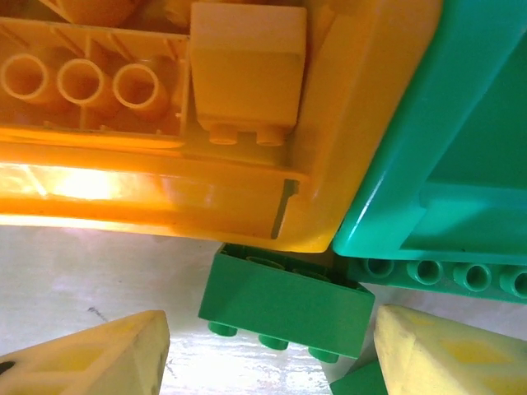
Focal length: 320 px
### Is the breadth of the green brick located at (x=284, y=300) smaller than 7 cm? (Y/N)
Y

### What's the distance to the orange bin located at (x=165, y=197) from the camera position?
Its depth is about 7.9 cm.

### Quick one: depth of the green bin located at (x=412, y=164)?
Approximately 6.2 cm.

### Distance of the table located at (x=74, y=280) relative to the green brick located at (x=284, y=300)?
I'd say 8.2 cm.

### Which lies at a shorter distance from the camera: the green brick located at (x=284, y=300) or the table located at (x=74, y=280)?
The green brick is nearer.

